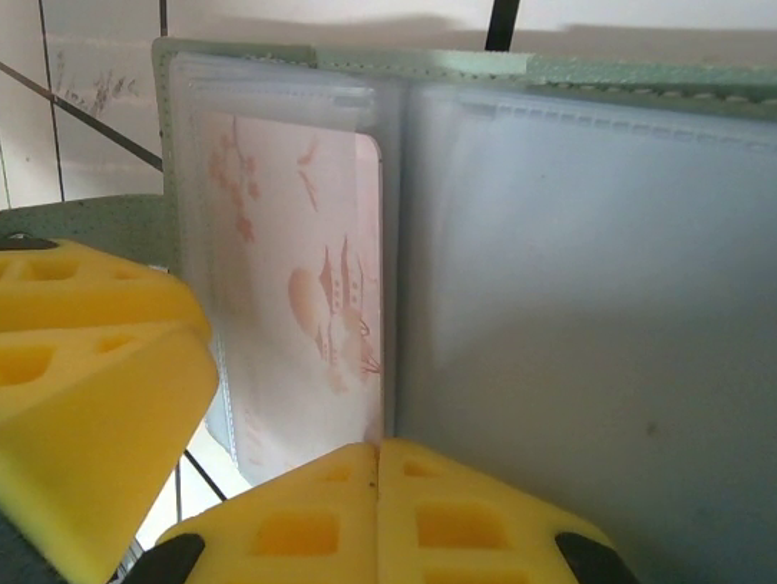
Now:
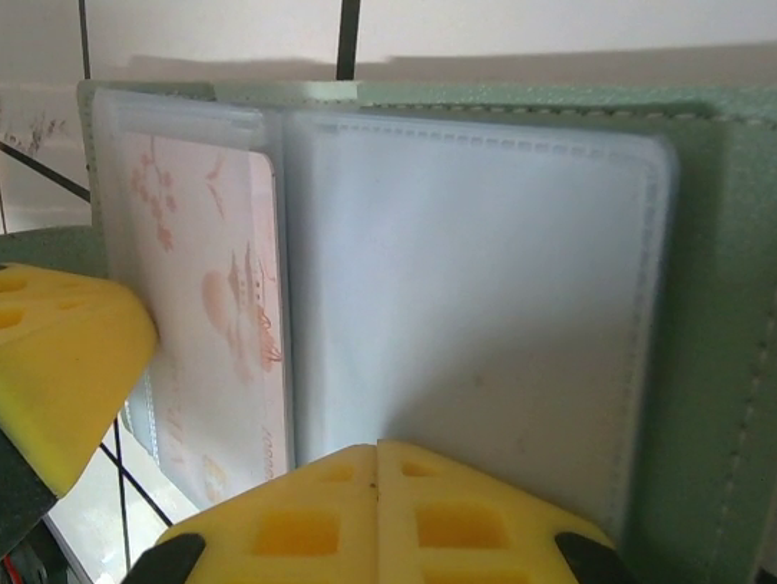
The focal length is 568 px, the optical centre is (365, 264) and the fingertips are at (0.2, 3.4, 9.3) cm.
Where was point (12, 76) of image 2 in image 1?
[75, 30]
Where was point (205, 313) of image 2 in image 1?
[291, 314]
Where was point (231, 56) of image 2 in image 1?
[344, 16]
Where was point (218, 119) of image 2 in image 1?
[317, 96]
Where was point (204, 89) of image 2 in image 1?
[304, 54]
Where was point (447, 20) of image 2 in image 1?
out of view
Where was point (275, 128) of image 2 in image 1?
[392, 105]
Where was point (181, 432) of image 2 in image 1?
[259, 435]
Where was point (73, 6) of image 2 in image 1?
out of view
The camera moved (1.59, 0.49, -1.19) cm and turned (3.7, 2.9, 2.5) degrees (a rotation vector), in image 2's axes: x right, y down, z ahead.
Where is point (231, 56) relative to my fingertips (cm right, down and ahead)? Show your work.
Match in image 1: (344, 16)
Lens distortion: small
Without the rotation = (344, 16) rotated by (-3.7, -2.9, -2.5) degrees = (306, 59)
Shift in x = 306 - 231 = 75 px
Pixels from centre = 306 - 365 = -59 px
Depth = (focal length · move right - pixels from centre · move ahead) / shift = (568 · 1.59 - (-59) · (-1.19)) / 75 = (903.12 - 70.21) / 75 = 832.91 / 75 = 11.1 cm
Right of the camera = (x - centre x) · depth / focal length = (231 - 365) · 11.1 / 568 = -2.6 cm
Down from the camera = (y - centre y) · depth / focal length = (56 - 264) · 11.1 / 568 = -4.1 cm
Offset = (right, down, depth) - fingertips = (-2.6, -4.1, 11.1) - (0.2, 3.4, 9.3) = (-2.8, -7.5, 1.8) cm
Between the fingers? no
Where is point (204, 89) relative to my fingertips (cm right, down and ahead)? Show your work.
Match in image 1: (304, 54)
Lens distortion: small
Without the rotation = (304, 54) rotated by (-3.7, -2.9, -2.5) degrees = (268, 97)
Shift in x = 268 - 204 = 64 px
Pixels from centre = 268 - 365 = -97 px
Depth = (focal length · move right - pixels from centre · move ahead) / shift = (568 · 1.59 - (-97) · (-1.19)) / 64 = (903.12 - 115.43) / 64 = 787.69 / 64 = 12.3 cm
Right of the camera = (x - centre x) · depth / focal length = (204 - 365) · 12.3 / 568 = -3.5 cm
Down from the camera = (y - centre y) · depth / focal length = (89 - 264) · 12.3 / 568 = -3.8 cm
Offset = (right, down, depth) - fingertips = (-3.5, -3.8, 12.3) - (0.2, 3.4, 9.3) = (-3.7, -7.2, 3.0) cm
Between the fingers? no
